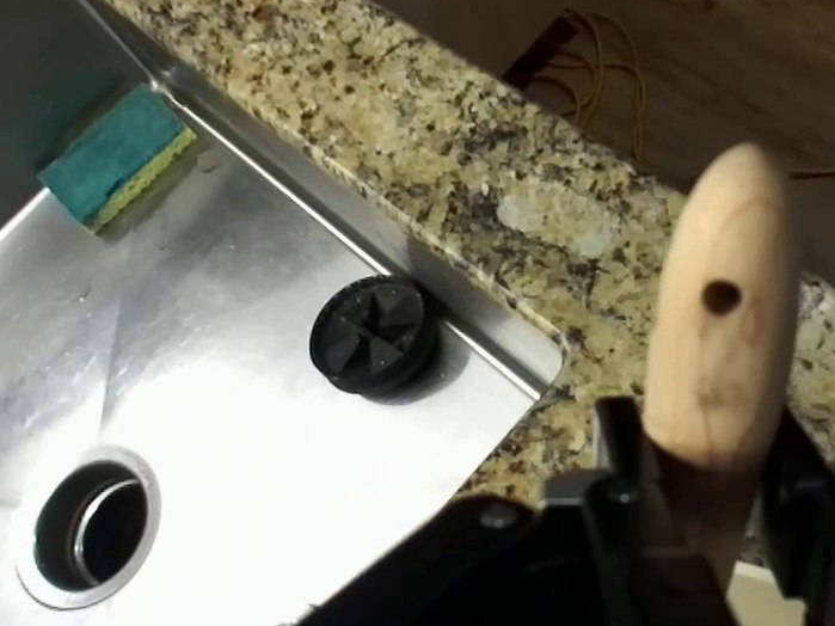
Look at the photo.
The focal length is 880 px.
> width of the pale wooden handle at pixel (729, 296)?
Maybe 0.9 inches.
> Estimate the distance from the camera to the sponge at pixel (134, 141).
About 27.0 inches from the camera.
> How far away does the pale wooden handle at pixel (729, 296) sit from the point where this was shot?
About 5.4 inches.
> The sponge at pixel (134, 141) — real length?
Estimated 4.3 inches.
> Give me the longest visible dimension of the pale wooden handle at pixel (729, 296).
Estimated 2.5 inches.
